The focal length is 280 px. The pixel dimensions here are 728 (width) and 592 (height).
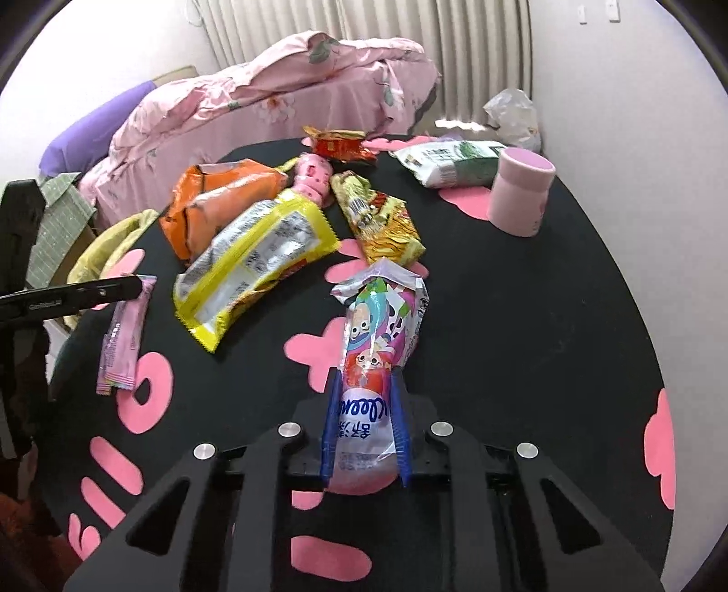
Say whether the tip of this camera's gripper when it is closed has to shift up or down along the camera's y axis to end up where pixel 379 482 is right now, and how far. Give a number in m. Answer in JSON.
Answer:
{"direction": "down", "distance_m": 0.043}

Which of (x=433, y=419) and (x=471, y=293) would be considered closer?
(x=433, y=419)

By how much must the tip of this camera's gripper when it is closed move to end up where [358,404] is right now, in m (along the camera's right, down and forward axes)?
(-0.004, 0.001, -0.026)

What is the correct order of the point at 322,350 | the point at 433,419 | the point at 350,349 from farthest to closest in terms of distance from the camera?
the point at 322,350 > the point at 350,349 > the point at 433,419

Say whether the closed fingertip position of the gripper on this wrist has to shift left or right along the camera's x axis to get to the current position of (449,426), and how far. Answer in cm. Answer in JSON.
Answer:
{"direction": "right", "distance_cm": 2.4}

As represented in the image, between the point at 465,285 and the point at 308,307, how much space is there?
0.104m

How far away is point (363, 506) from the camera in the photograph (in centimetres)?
10.2

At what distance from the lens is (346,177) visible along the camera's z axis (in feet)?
0.725

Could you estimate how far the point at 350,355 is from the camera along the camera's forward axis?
117mm

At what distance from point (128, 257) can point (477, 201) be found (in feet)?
1.273

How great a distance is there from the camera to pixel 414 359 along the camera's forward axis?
149mm

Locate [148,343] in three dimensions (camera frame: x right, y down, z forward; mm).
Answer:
(-161, 28, 163)

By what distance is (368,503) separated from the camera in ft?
0.338

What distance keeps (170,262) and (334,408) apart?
0.231 metres

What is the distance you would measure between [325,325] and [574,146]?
4.515 ft

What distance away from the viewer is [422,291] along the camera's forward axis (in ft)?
0.472

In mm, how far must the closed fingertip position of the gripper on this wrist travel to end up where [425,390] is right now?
32

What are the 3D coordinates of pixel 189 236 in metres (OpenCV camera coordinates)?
(-0.139, -0.055, 0.188)

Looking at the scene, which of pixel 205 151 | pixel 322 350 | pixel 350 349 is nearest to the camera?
pixel 350 349

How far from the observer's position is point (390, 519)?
9.8 cm

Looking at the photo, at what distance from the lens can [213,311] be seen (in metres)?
0.168

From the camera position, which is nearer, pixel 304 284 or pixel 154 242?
pixel 304 284

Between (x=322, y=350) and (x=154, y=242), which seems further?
(x=154, y=242)

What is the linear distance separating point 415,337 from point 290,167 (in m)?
0.227

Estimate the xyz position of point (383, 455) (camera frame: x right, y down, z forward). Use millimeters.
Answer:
(7, 58, 98)

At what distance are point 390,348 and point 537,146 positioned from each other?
183.3cm

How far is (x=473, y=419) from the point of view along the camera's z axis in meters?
0.125
